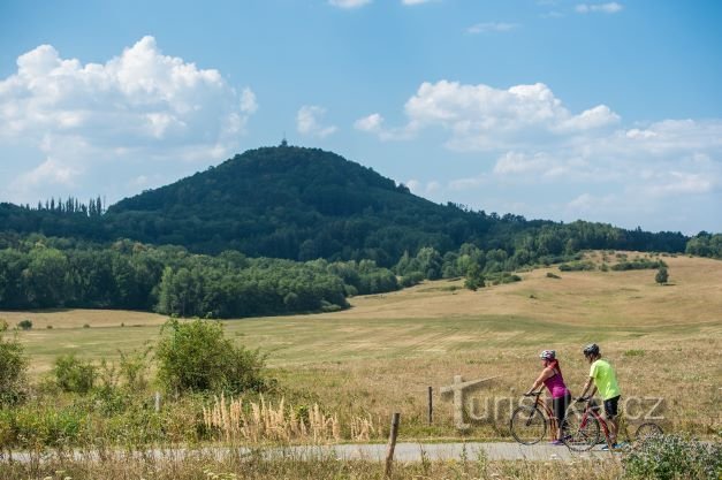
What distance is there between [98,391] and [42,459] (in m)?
10.8

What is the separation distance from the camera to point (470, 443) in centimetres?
1630

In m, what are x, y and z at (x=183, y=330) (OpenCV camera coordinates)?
(-5.72, 2.93, 25.67)

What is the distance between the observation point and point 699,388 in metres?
26.5

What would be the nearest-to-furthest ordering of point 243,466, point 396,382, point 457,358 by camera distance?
point 243,466
point 396,382
point 457,358

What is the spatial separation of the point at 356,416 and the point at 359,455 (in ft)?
17.4

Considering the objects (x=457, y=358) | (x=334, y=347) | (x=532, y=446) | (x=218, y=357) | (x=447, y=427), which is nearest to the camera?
(x=532, y=446)

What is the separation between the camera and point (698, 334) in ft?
219

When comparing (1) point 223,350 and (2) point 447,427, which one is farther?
(1) point 223,350

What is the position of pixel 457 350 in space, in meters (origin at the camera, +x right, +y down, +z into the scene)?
(8.22, 9.39, 67.62)

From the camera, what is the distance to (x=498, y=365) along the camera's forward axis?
39.2 m

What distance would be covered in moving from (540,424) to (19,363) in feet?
61.3

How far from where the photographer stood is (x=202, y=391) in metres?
24.1

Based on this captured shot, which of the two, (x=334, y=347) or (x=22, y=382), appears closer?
(x=22, y=382)

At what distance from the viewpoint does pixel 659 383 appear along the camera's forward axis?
2828 cm

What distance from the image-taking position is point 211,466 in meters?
11.2

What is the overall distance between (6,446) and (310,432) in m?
5.98

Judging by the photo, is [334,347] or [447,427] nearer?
[447,427]

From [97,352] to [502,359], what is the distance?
144ft

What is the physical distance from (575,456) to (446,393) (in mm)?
12520

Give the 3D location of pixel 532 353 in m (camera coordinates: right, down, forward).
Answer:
(10.70, 7.11, 49.62)

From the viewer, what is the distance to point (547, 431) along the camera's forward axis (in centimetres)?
1653

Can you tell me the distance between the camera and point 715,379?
30.1 meters
